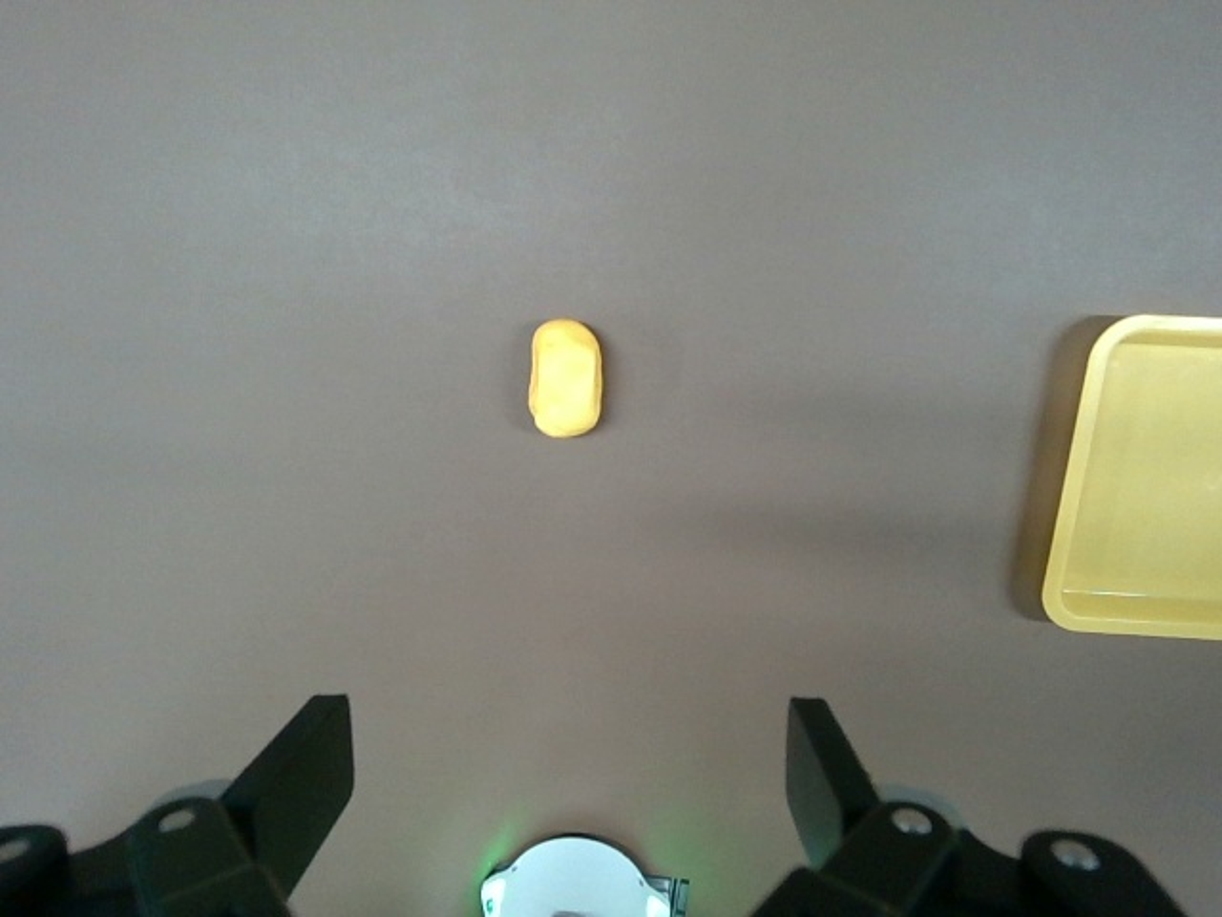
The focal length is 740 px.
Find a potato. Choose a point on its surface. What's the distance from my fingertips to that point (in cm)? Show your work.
Where the fingertips would meet: at (570, 746), depth ≈ 16.4 cm
Potato: at (568, 381), depth ≈ 56.8 cm
Ahead = object depth - fingertip depth = 56.8 - 16.4 = 40.4 cm
Right of the fingertips ≈ -2.7 cm
Down from the fingertips ≈ -12.8 cm
Straight-line distance = √(ahead² + right² + down²) = √(40.4² + (-2.7)² + (-12.8)²) = 42.5 cm
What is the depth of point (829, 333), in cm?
59.1
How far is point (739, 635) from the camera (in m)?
0.651
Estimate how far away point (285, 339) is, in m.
0.617
